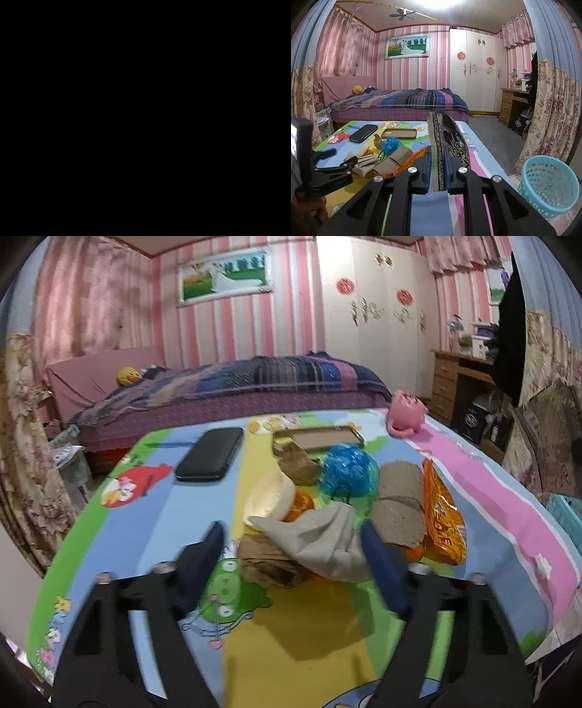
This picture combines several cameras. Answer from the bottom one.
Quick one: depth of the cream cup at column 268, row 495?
22.3 centimeters
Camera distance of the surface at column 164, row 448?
39.9 centimeters
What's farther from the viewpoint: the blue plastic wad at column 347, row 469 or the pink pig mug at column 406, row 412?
The pink pig mug
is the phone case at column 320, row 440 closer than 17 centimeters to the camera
No
